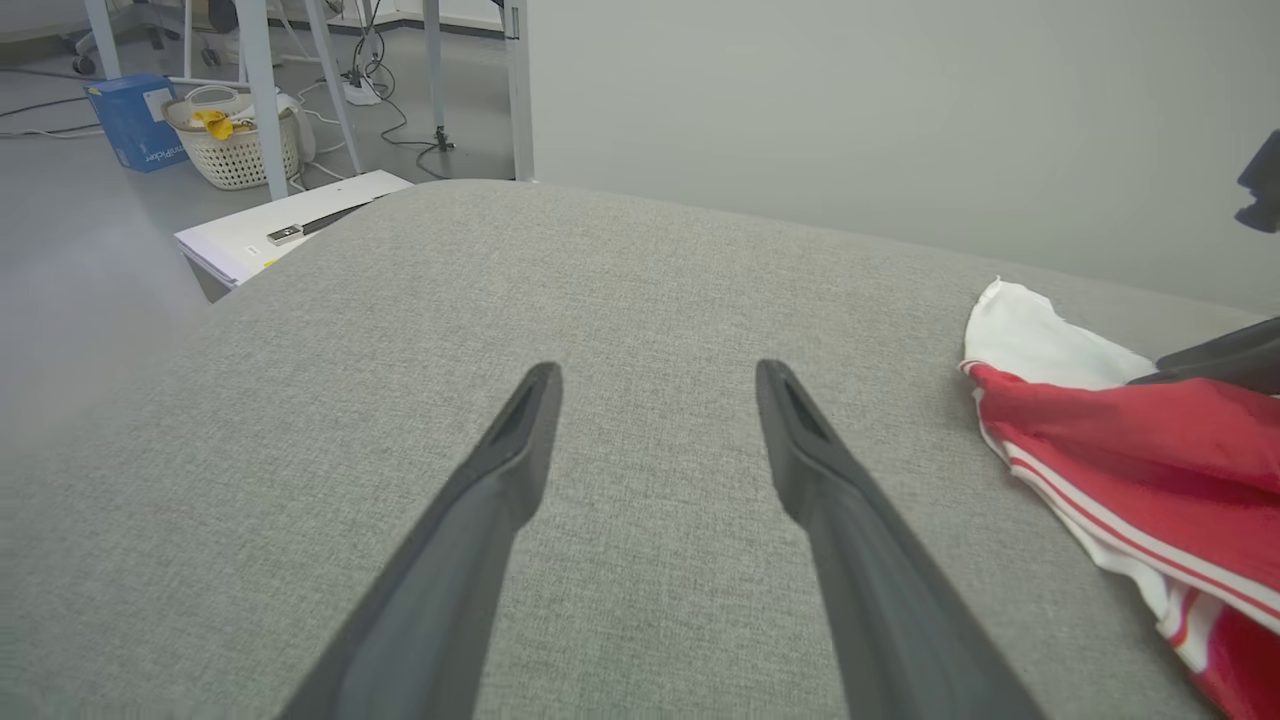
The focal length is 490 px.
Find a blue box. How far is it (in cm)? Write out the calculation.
Position in the image: (126, 98)
Edge pixels: (127, 76), (146, 171)
Size in the image = sqrt((146 - 127)**2 + (171 - 76)**2) = 97 px
Physical size ~ 19.2 cm
Distance = focal length * physical size / size in the image = 490 * 19.2 / 97 = 97.0 cm
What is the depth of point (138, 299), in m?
0.749
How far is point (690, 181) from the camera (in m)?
0.601
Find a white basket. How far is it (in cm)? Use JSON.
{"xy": [224, 158], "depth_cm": 93.3}
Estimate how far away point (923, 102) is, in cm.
48.4
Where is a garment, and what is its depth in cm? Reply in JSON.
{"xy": [1148, 458], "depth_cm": 18.4}
